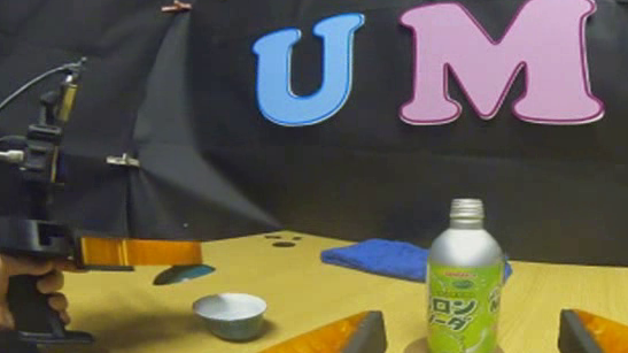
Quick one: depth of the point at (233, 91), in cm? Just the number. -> 86.8
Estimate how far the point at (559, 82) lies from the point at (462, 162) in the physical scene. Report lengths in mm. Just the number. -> 243
